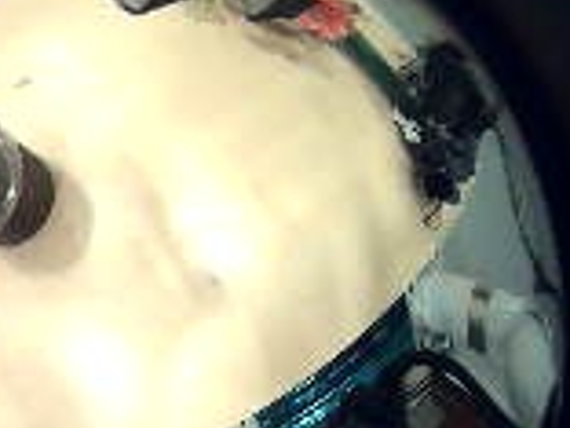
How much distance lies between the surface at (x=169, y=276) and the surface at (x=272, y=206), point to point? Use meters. 0.142 m
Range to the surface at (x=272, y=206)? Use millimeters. 350 mm
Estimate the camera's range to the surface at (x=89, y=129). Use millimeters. 270 mm
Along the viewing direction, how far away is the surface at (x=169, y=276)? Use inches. 11.1 in
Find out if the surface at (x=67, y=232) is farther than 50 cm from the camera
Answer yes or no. no
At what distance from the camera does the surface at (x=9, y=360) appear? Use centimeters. 17.1 cm
